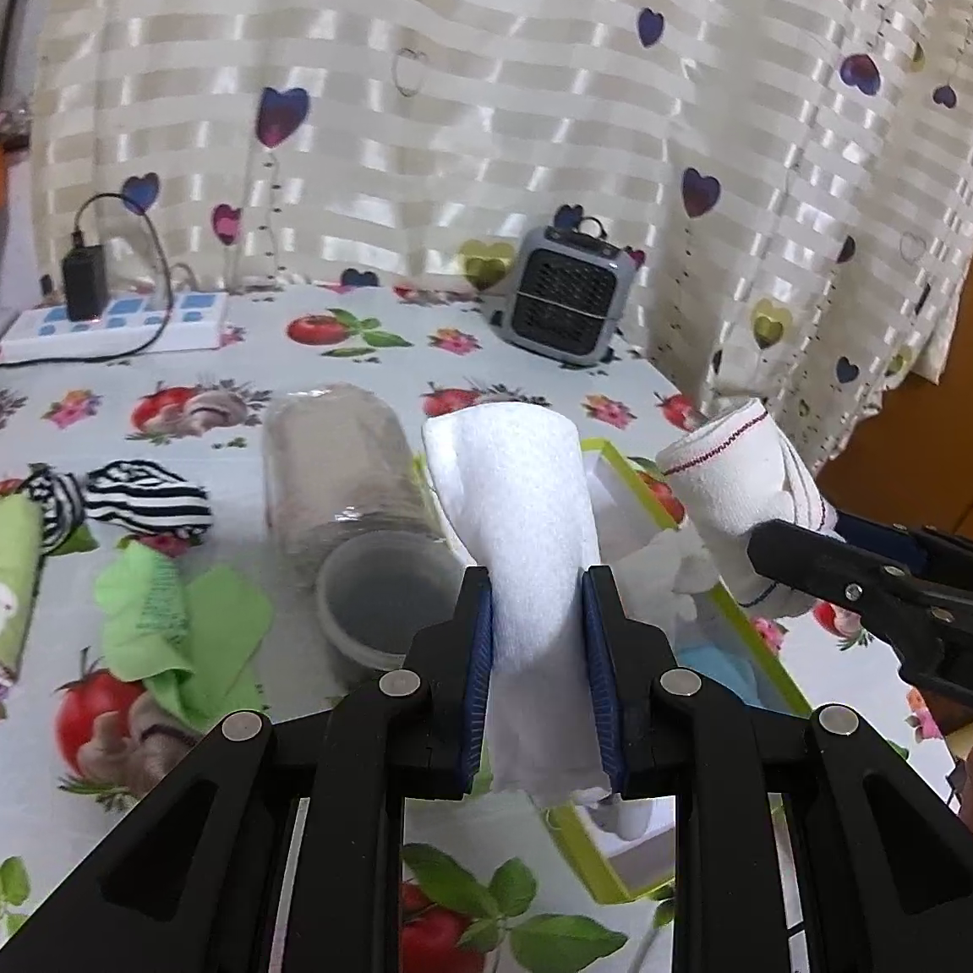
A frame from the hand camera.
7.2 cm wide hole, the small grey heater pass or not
no

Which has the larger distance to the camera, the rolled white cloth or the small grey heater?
the small grey heater

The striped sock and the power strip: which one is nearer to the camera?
the striped sock

